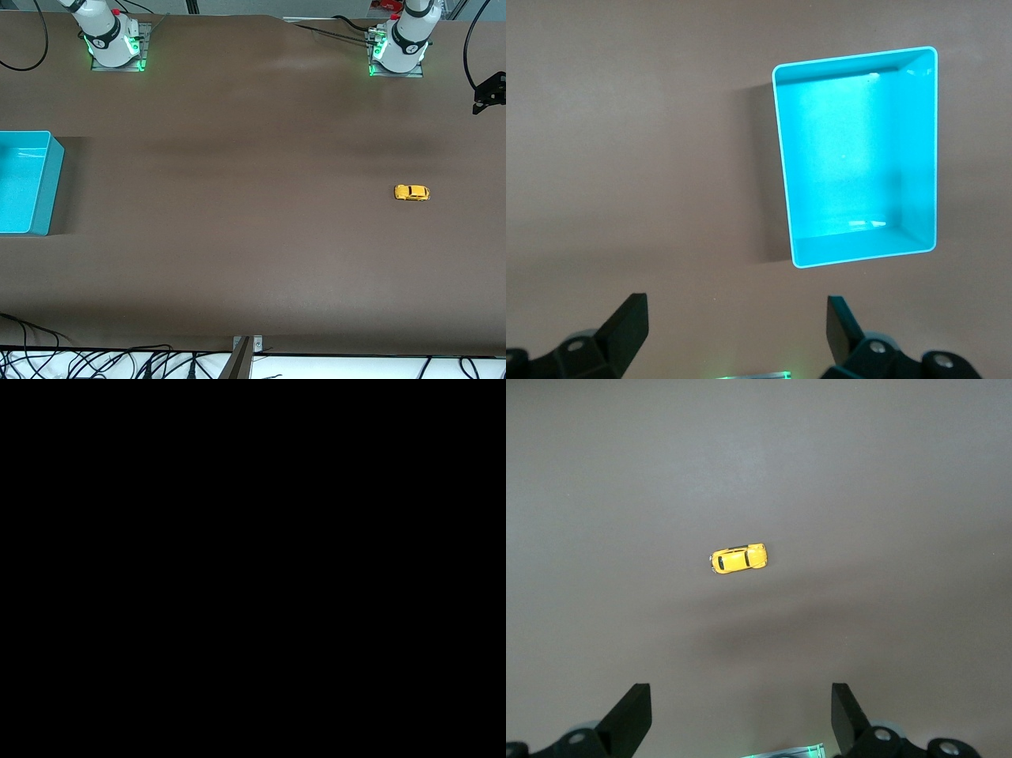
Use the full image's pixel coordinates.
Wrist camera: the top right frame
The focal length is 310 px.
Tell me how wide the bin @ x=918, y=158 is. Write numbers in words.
Twenty-five centimetres.
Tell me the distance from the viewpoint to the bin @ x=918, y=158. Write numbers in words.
Fifty-one centimetres.
